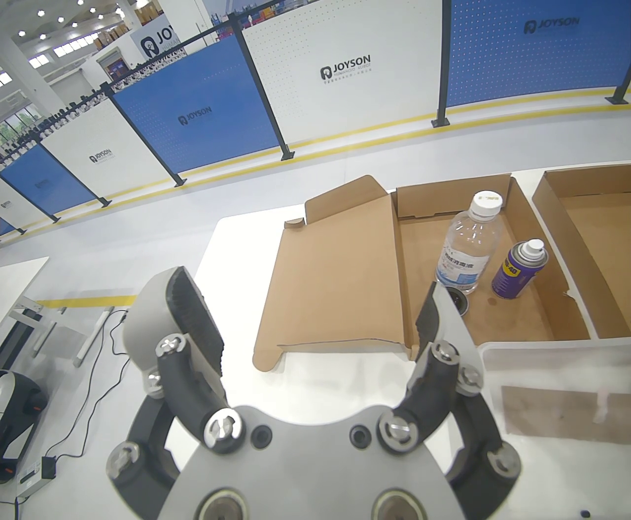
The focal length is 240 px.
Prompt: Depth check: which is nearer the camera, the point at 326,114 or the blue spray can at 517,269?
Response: The blue spray can at 517,269

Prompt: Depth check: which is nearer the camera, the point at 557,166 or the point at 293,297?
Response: The point at 293,297

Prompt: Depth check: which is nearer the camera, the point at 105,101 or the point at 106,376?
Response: The point at 106,376

